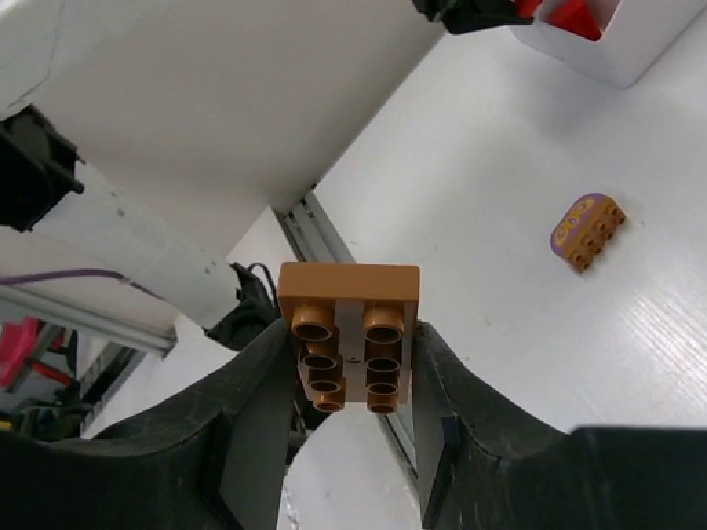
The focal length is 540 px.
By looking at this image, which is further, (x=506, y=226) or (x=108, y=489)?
(x=506, y=226)

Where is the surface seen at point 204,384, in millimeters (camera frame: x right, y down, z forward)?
(-27, 21, 98)

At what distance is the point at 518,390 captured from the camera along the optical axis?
464 mm

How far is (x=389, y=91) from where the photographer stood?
0.830 meters

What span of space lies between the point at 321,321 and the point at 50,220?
385 mm

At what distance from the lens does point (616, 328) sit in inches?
16.76

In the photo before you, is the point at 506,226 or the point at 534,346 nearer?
the point at 534,346

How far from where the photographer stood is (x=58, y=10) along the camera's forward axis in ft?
1.159

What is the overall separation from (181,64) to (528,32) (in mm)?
434

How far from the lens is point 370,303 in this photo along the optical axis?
0.121m

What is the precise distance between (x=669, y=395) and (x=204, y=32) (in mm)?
654

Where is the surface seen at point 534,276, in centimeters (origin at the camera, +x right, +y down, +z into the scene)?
(16.9, 1.0, 49.8)

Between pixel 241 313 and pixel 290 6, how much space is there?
16.55 inches

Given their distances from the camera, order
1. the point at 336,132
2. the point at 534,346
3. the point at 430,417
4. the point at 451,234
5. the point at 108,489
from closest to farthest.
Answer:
the point at 108,489 < the point at 430,417 < the point at 534,346 < the point at 451,234 < the point at 336,132

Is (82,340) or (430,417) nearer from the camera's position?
(430,417)

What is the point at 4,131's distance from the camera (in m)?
0.375

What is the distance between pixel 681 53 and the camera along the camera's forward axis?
482mm

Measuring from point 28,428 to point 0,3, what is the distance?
7.903 ft

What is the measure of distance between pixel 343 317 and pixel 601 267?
39.2 cm

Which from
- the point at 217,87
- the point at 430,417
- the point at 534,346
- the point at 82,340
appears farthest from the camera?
the point at 82,340

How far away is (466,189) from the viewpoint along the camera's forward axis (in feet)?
1.977

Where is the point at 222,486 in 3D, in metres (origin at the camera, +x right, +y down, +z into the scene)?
(-0.019, 0.032, 0.078)

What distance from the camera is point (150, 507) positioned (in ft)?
0.183
